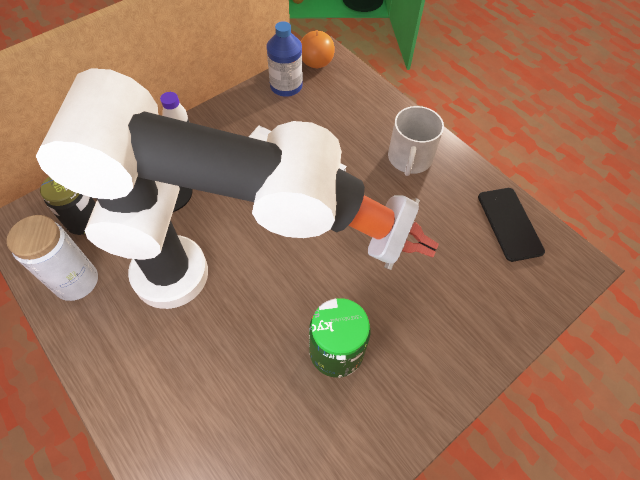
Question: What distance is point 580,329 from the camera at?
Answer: 155.9 cm.

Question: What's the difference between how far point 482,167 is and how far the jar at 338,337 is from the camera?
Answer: 29.9 cm.

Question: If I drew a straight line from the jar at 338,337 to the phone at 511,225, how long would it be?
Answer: 41.7 cm.

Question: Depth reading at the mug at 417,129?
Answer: 94.4 cm.

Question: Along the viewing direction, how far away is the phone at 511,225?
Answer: 86.3 cm.

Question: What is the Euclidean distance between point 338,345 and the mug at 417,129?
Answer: 49.8 cm.

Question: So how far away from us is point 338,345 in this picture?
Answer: 63.4 cm.

